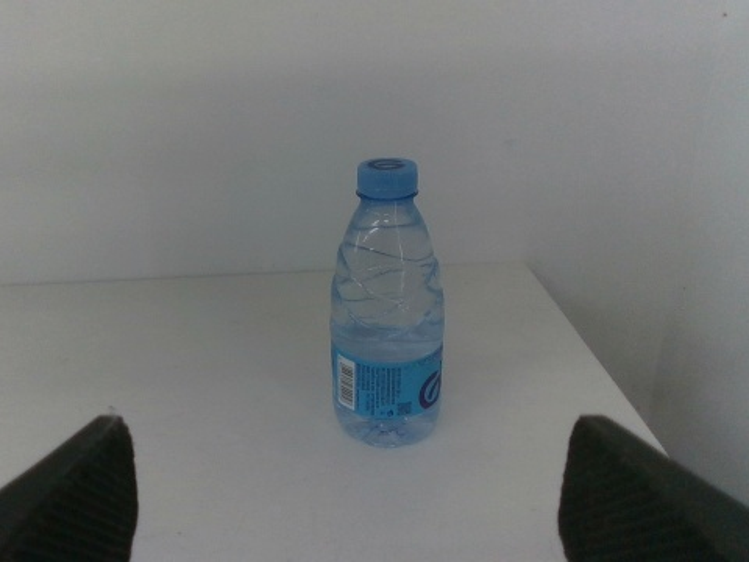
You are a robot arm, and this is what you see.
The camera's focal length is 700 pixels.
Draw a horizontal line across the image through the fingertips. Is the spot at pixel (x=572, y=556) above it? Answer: no
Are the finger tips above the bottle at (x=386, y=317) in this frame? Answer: no
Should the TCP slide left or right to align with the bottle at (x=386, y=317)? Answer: right
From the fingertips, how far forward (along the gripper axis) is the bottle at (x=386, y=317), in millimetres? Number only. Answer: 259
